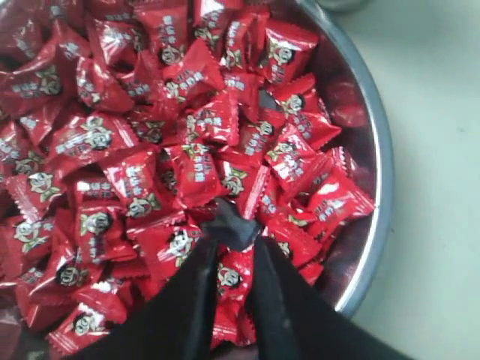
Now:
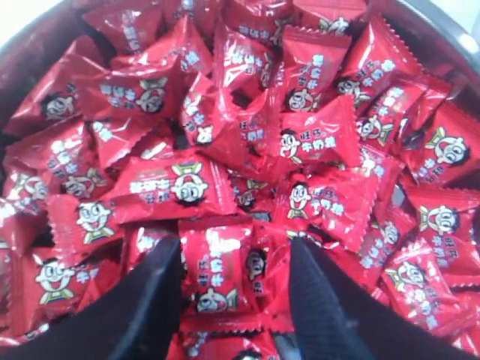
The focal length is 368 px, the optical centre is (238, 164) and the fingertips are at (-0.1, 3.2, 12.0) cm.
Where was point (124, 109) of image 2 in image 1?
[34, 98]
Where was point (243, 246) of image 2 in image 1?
[149, 163]
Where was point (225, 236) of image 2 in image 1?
[134, 160]
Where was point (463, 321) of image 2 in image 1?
[319, 164]
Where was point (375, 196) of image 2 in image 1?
[239, 103]
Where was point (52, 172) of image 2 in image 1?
[2, 161]
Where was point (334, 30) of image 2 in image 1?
out of view
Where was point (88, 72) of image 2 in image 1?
out of view
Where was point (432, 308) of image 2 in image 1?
[298, 163]
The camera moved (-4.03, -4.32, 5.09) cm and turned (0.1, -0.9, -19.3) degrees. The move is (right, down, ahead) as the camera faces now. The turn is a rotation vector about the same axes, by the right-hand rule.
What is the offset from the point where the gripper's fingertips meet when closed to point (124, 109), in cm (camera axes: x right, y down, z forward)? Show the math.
Same point in image 1: (34, 98)
Lens distortion: small
Corrected for the turn = (34, 98) rotated by (-0.1, 0.9, 19.3) degrees = (74, 37)
Parallax in y = 37 - 109 = -72 px
Pixels from centre = 37 - 164 = -127 px
Depth = (focal length * move down - pixels from centre * move ahead) / parallax = (368 * (-4.32) - (-127) * 5.09) / (-72) = (-1589.76 - (-646.43)) / (-72) = -943.33 / (-72) = 13.1 cm
Right of the camera = (x - centre x) * depth / focal length = (124 - 238) * 13.1 / 368 = -4.1 cm
Down from the camera = (y - centre y) * depth / focal length = (109 - 164) * 13.1 / 368 = -2.0 cm
Offset = (right, down, depth) - fingertips = (-4.1, -2.0, 13.1) - (-0.1, 3.2, 12.0) = (-4.0, -5.2, 1.1) cm
Between the fingers? no
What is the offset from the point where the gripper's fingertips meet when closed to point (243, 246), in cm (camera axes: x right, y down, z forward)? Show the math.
Same point in image 1: (149, 163)
Lens distortion: small
Corrected for the turn = (149, 163) rotated by (-0.1, 0.9, 19.3) degrees = (160, 135)
Parallax in y = 135 - 246 = -111 px
Pixels from centre = 135 - 164 = -29 px
Depth = (focal length * move down - pixels from centre * move ahead) / parallax = (368 * (-4.32) - (-29) * 5.09) / (-111) = (-1589.76 - (-147.61)) / (-111) = -1442.15 / (-111) = 13.0 cm
Right of the camera = (x - centre x) * depth / focal length = (243 - 238) * 13.0 / 368 = 0.2 cm
Down from the camera = (y - centre y) * depth / focal length = (246 - 164) * 13.0 / 368 = 2.9 cm
Offset = (right, down, depth) - fingertips = (0.2, 2.9, 13.0) - (-0.1, 3.2, 12.0) = (0.3, -0.3, 1.0) cm
Between the fingers? maybe
